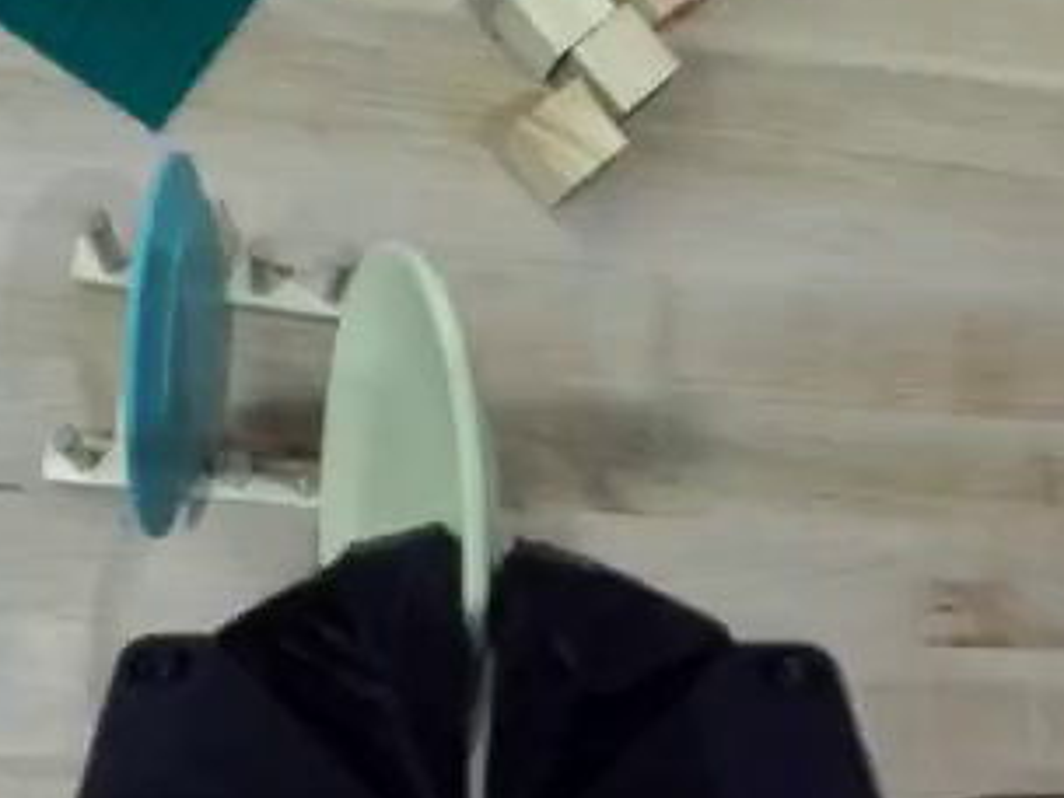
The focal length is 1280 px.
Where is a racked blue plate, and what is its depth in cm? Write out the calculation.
Position in the image: (169, 337)
Edge pixels: (161, 534), (189, 157)
Span in the image = sqrt((189 - 161)^2 + (534 - 157)^2) = 378 px
Actual span ≈ 10.8 cm
Depth = focal length * actual span / span in the image = 1280 * 10.8 / 378 = 36.6 cm
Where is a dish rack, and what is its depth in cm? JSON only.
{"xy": [267, 491], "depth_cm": 43.8}
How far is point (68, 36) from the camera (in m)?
0.449
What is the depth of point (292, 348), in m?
0.458
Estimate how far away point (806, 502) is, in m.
0.490
